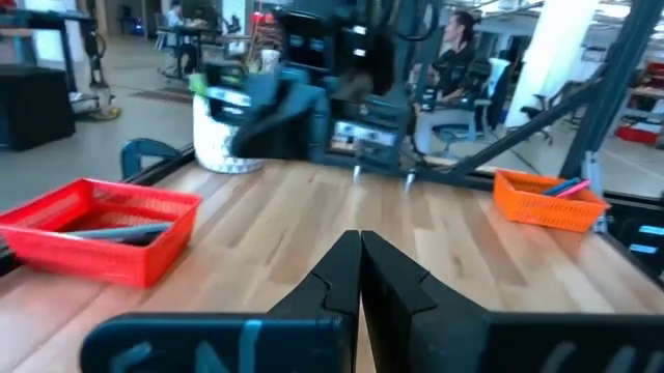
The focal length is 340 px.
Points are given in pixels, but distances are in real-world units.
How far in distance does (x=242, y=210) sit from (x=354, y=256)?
1.405ft

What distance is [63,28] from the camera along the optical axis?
3403 mm

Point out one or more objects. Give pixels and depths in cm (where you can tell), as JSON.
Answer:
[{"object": "seated person", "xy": [458, 53]}, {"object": "pale pen", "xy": [115, 234], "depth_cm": 36.0}]

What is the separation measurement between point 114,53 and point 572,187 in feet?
18.36

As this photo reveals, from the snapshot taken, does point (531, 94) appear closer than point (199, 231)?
No

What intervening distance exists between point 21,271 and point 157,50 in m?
5.51

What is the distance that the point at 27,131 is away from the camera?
257.0 centimetres

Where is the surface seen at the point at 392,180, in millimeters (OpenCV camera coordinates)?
(116, -17, 671)

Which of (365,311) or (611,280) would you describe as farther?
(611,280)

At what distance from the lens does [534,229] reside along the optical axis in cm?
54.5

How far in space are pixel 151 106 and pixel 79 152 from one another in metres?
1.70

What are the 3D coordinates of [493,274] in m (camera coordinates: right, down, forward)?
(0.199, 0.106, 0.418)

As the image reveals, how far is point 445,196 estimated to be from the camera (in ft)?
2.06

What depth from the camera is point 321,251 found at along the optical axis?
419 millimetres

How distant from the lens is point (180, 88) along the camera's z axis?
16.233ft

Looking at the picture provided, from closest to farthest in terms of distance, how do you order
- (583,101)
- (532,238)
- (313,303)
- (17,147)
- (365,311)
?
(313,303) < (365,311) < (532,238) < (583,101) < (17,147)

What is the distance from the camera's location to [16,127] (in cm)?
248.0

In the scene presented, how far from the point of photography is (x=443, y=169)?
688 millimetres
